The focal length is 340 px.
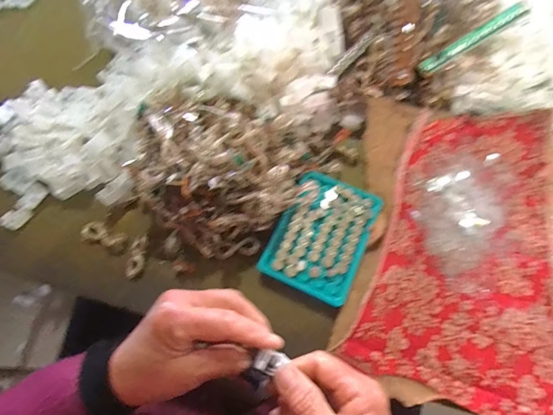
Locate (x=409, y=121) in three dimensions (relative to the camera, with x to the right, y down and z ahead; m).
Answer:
(0.162, -0.104, 0.410)

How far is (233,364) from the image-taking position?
0.886 ft

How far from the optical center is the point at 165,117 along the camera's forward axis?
360 mm

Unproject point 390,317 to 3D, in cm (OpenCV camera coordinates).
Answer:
(11.6, 11.1, 34.3)

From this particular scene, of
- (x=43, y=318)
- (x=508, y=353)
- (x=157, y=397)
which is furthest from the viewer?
(x=43, y=318)

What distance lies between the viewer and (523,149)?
408 millimetres

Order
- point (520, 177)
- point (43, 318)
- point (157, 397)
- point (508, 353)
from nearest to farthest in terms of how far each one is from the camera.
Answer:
point (157, 397) → point (508, 353) → point (520, 177) → point (43, 318)

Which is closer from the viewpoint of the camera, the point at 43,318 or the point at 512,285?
the point at 512,285

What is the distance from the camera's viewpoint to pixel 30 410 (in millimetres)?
261

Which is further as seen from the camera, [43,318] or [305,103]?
[43,318]

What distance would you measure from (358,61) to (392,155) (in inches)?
4.80

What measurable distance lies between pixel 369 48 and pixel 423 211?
20.4cm

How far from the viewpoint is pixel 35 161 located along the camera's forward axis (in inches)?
16.02

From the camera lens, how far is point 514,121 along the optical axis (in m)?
0.424

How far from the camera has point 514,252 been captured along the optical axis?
36.2 cm

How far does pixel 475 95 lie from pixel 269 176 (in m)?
0.304

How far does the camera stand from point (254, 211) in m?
0.353

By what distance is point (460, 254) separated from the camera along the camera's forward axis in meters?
0.366

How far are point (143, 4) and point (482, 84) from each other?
18.16 inches

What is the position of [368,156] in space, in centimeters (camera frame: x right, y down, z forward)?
(11.1, -6.2, 40.9)

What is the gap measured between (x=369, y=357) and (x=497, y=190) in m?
0.244

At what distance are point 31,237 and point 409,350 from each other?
1.437 feet

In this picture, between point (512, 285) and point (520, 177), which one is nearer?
point (512, 285)
